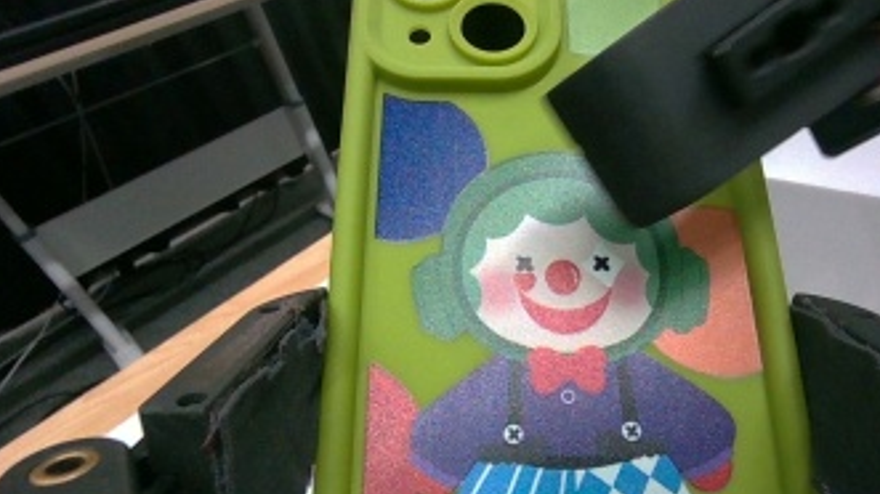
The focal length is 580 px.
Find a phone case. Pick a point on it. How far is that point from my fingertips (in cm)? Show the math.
Where the fingertips would meet: pixel (551, 344), depth: about 11.4 cm
Phone case: pixel (562, 474), depth: about 7.9 cm
Ahead = object depth - fingertip depth = 7.9 - 11.4 = -3.5 cm
Right of the fingertips: about -0.1 cm
Down from the fingertips: about 1.5 cm
Distance = sqrt(ahead^2 + right^2 + down^2) = sqrt((-3.5)^2 + (-0.1)^2 + 1.5^2) = 3.8 cm
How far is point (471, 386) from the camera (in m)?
0.083
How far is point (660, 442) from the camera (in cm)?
8.1
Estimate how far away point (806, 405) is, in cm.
8.2
